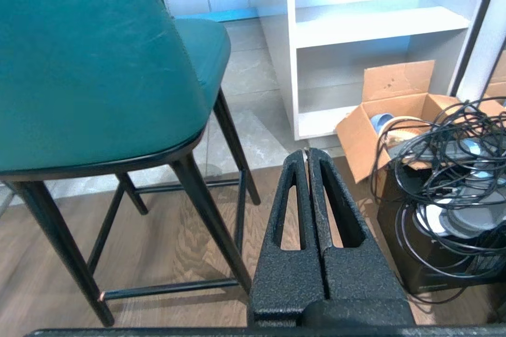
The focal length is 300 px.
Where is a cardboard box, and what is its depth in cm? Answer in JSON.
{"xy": [397, 96], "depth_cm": 106.2}
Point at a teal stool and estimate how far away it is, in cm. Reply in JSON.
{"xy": [103, 74], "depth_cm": 31.2}
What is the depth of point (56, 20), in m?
0.264
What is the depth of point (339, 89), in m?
1.326
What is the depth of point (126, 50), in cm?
30.5
